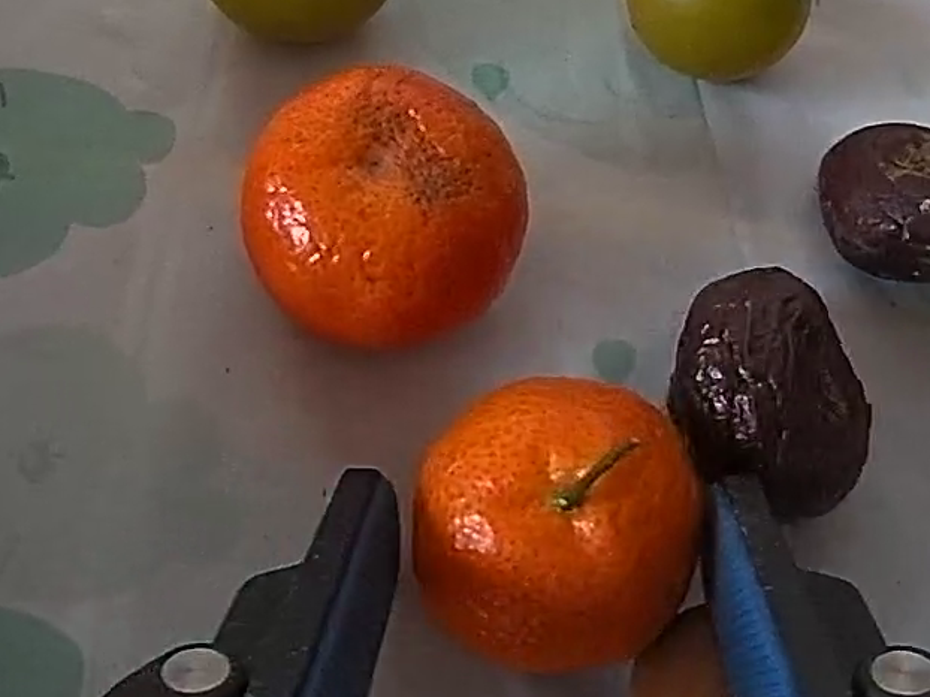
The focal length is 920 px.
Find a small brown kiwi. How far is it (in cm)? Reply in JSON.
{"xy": [688, 696], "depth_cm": 11.0}
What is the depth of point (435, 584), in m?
0.11
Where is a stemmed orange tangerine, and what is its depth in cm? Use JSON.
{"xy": [558, 524], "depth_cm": 10.5}
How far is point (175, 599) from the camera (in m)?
0.12
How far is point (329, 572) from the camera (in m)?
0.09
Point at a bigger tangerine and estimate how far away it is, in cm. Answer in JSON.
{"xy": [382, 202], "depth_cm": 12.2}
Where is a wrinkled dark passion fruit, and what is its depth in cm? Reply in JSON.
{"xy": [767, 389], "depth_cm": 12.4}
